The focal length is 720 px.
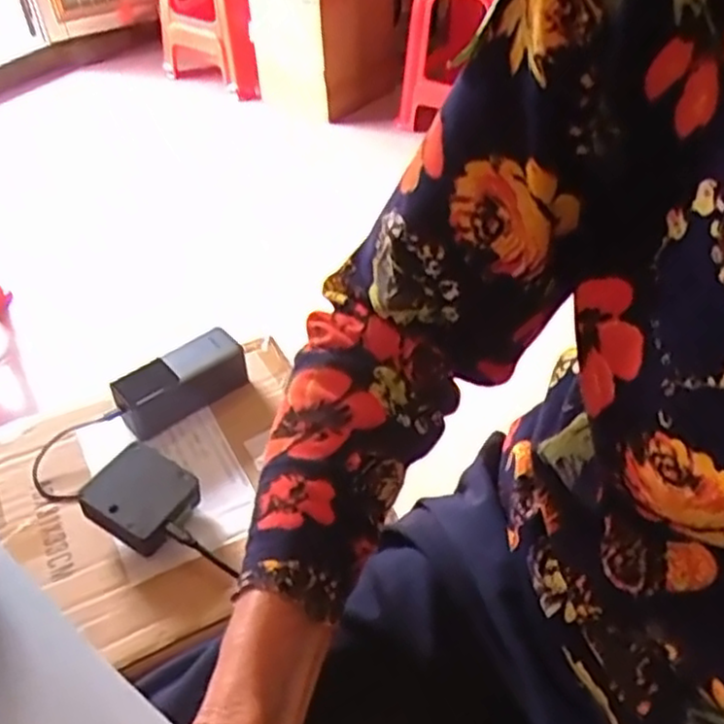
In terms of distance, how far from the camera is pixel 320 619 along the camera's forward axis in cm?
28.6

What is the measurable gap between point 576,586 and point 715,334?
0.536 feet

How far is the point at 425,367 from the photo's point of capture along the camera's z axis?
352 mm

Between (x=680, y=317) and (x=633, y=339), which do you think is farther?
(x=633, y=339)

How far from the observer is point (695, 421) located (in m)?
0.26

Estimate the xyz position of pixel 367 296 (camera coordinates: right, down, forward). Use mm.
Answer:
(3, -32, 351)

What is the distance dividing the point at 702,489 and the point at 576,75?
15.7cm

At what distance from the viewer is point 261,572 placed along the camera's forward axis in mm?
281

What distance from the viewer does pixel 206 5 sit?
8.541ft

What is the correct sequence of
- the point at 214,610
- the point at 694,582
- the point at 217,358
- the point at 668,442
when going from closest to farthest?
1. the point at 668,442
2. the point at 694,582
3. the point at 214,610
4. the point at 217,358

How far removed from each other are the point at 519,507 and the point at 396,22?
2.33 meters

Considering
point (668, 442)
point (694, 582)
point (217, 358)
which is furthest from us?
point (217, 358)

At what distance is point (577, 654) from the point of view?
0.37 metres

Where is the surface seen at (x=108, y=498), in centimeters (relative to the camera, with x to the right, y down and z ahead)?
(-21.3, 11.4, 60.9)

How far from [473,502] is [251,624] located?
0.23 metres

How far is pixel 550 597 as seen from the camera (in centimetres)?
38.8

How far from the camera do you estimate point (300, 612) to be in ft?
0.91

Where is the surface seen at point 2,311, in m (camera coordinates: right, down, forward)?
(-0.851, -0.120, 1.718)

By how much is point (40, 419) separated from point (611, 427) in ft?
2.04

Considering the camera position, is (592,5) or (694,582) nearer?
(592,5)

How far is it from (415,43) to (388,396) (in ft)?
6.58

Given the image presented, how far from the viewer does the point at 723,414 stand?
24.4 centimetres

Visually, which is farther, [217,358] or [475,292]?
[217,358]
